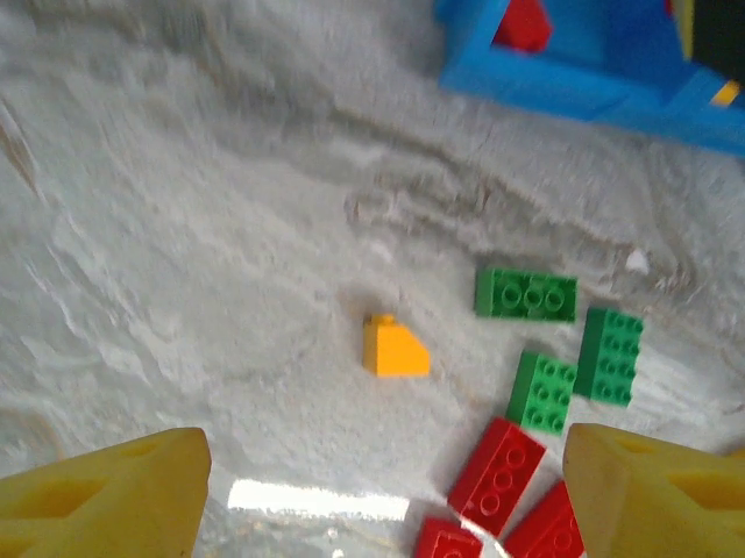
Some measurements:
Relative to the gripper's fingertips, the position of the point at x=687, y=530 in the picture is lower.
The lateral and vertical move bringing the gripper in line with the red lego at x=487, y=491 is 2.5 inches right and 6.5 inches down.
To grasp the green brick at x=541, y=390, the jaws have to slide right.
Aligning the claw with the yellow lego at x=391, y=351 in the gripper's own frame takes 0.2 inches right and 3.0 inches down.
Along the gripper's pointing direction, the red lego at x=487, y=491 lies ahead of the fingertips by 5.0 inches.
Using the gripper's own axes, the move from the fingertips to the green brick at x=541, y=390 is 4.0 inches right, 4.7 inches down and 6.5 inches forward.
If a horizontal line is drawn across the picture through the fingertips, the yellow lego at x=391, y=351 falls above it.
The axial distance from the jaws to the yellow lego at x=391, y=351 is 5.8 inches.
